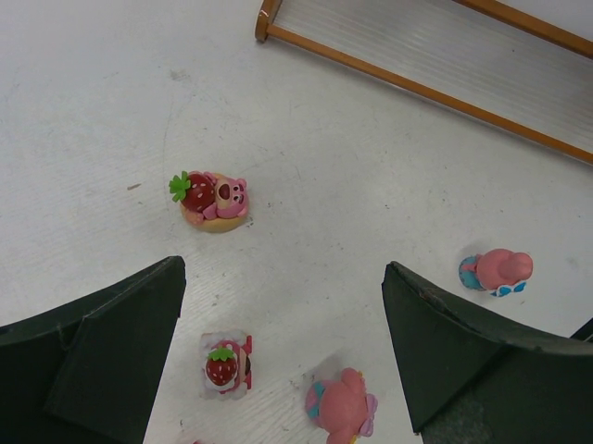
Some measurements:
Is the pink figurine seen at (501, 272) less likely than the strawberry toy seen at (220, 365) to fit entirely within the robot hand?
yes
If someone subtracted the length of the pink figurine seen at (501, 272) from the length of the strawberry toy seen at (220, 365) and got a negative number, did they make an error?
no
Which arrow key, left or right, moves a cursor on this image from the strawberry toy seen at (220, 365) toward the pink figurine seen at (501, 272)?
right
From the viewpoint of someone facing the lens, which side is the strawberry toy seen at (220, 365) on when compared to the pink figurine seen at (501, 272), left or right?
right
